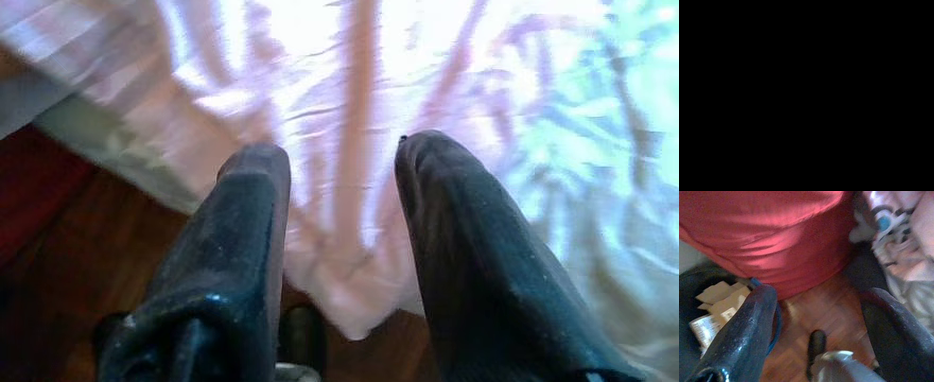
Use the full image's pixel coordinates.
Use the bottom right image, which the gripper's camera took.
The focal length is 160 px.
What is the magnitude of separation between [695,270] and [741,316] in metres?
0.428

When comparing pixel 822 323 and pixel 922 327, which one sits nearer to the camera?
pixel 922 327

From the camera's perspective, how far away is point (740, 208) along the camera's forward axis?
21.4 cm

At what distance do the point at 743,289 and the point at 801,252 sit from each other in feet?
0.801

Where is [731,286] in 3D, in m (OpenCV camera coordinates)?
(-0.230, 0.003, 0.498)

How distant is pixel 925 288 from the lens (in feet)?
1.189

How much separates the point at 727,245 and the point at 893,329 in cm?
27.3

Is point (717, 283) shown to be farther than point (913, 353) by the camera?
Yes

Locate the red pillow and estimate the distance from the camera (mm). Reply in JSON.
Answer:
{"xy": [766, 227], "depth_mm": 254}

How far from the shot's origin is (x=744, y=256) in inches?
11.78

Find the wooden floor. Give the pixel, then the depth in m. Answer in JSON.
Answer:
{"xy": [826, 310], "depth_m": 0.680}

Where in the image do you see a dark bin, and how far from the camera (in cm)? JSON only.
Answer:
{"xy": [694, 295], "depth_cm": 47.2}

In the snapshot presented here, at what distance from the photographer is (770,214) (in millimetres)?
236

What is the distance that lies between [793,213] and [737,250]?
4.62 inches

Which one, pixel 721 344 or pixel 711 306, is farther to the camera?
pixel 711 306

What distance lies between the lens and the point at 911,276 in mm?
303

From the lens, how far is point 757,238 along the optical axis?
272 mm

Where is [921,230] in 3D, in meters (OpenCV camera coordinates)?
(0.186, -0.090, 0.256)

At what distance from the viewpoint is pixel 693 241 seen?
0.257m

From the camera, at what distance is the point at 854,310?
68.1cm
